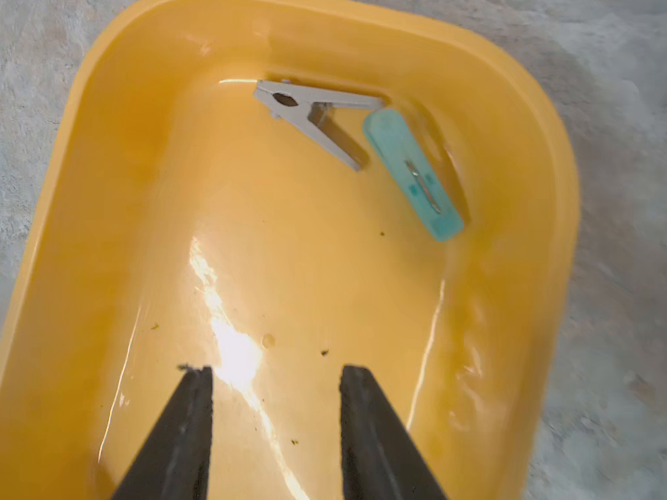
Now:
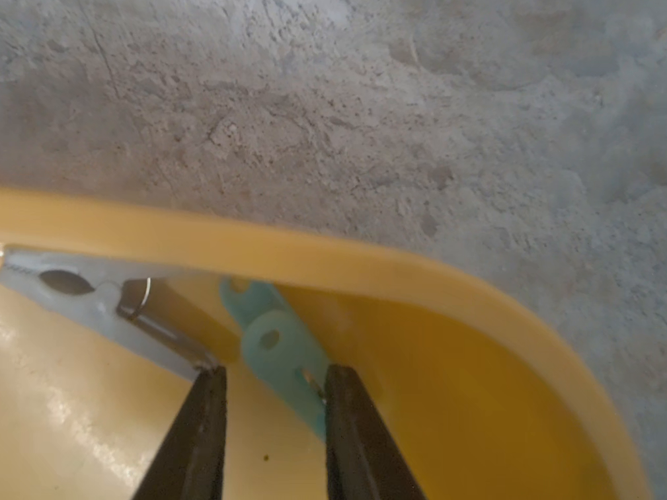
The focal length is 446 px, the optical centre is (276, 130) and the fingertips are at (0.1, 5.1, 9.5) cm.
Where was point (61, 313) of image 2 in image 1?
[281, 116]
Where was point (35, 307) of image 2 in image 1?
[268, 112]
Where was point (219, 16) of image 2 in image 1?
out of view
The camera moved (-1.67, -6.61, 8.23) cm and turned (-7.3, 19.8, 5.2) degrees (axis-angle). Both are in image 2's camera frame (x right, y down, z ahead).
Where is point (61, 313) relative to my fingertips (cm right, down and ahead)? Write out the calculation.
Same point in image 1: (281, 116)
Lens distortion: small
Corrected for the turn = (281, 116) rotated by (7.3, -19.8, -5.2) degrees = (116, 62)
Parallax in y = 62 - 313 = -251 px
Pixels from centre = 62 - 130 = -68 px
Depth = (focal length × move down - pixels from centre × move ahead) / parallax = (446 × (-6.61) - (-68) × 8.23) / (-251) = (-2948.06 - (-559.64)) / (-251) = -2388.42 / (-251) = 9.5 cm
Right of the camera ≈ -4.6 cm
Down from the camera ≈ 3.6 cm
From the fingertips = (right, down, depth) - fingertips = (-4.6, 3.6, 9.5) - (0.1, 5.1, 9.5) = (-4.7, -1.5, 0.0) cm
Between the fingers? maybe
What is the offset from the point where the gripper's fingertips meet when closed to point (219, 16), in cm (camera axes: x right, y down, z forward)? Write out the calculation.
Same point in image 1: out of view, so can't triangulate
Depth by eye ≈ 12.0 cm
Right of the camera ≈ -1.5 cm
Down from the camera ≈ -2.9 cm
From the fingertips = (right, down, depth) - fingertips = (-1.5, -2.9, 12.0) - (0.1, 5.1, 9.5) = (-1.6, -8.0, 2.5) cm
Between the fingers? no
